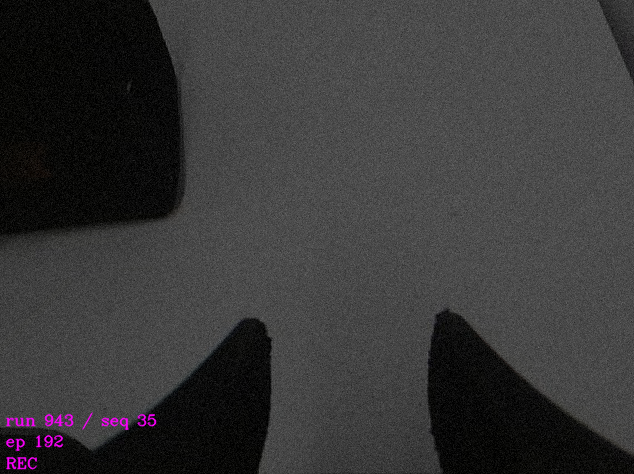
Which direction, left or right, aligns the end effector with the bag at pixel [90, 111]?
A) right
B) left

B)

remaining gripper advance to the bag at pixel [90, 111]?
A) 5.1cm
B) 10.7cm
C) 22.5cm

C)

